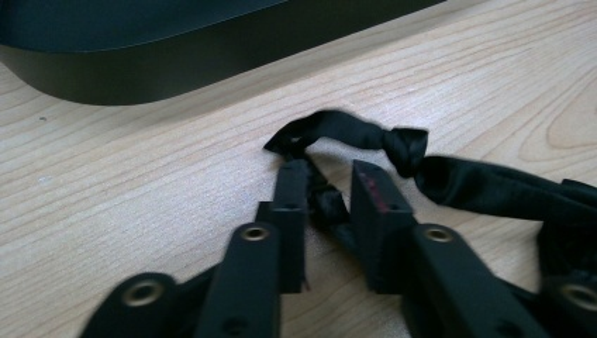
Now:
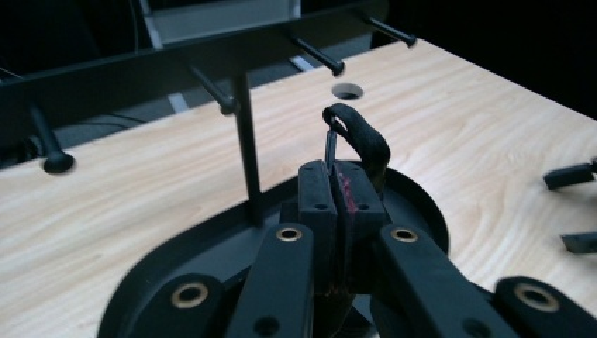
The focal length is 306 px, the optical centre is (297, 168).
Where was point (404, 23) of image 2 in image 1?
out of view
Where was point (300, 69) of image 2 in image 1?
out of view
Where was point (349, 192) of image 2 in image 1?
on the gripper
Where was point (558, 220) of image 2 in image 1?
out of view
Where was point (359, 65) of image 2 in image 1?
out of view
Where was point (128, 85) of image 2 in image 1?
moved
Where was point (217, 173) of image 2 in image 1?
out of view
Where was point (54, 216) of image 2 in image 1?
out of view
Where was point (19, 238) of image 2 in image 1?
out of view
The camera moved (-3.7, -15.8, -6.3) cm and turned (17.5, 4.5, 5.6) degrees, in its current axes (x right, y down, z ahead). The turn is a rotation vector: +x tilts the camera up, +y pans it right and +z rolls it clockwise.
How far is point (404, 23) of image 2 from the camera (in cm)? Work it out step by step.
Match in image 1: out of view, so can't triangulate
Depth ≈ 132.5 cm
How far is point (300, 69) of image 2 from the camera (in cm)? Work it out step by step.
Match in image 1: out of view, so can't triangulate
Depth ≈ 174.4 cm
